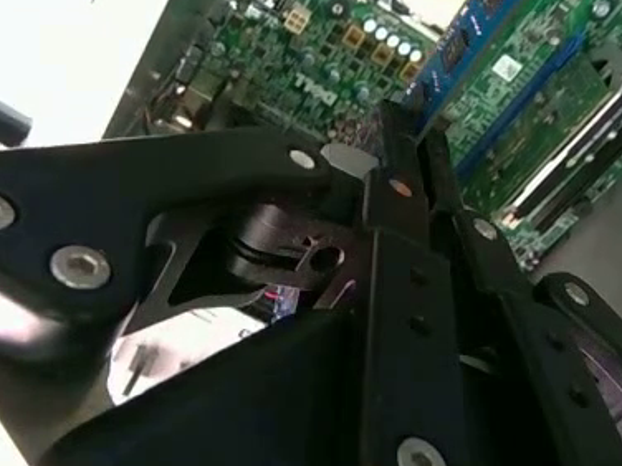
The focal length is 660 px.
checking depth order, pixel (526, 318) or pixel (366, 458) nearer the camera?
Pixel (366, 458).
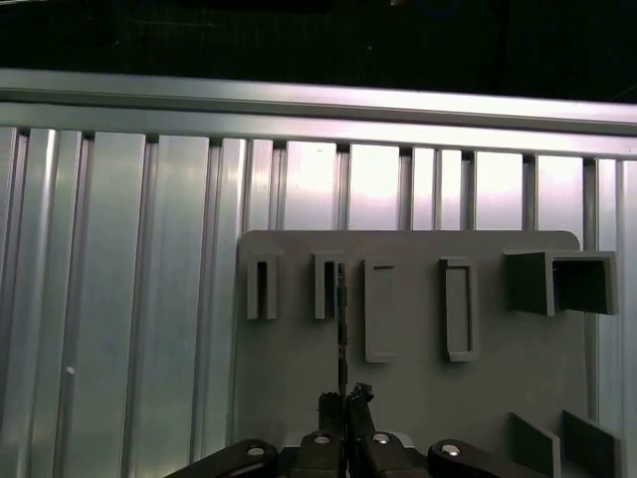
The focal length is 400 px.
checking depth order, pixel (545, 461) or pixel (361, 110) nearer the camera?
Pixel (545, 461).
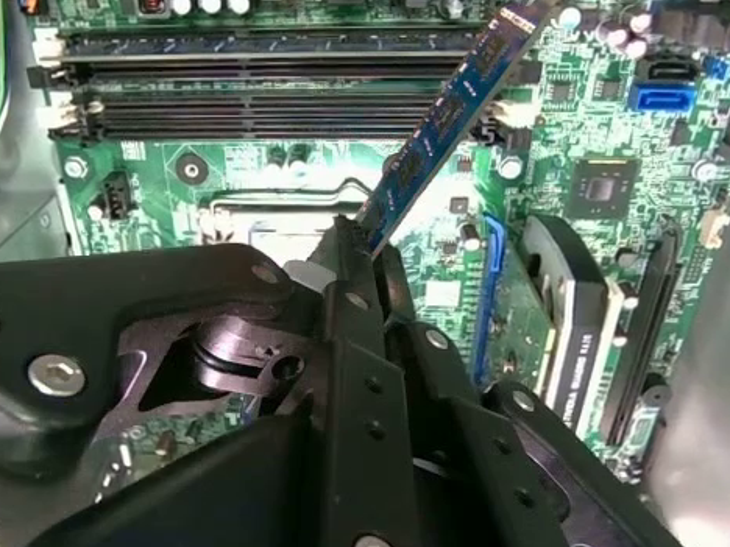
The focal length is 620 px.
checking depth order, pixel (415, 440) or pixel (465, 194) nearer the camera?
Pixel (415, 440).
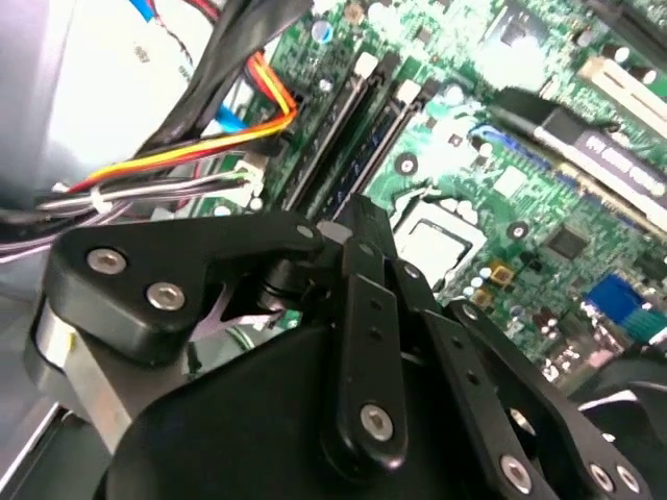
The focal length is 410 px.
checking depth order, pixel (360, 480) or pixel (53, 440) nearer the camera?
Pixel (360, 480).
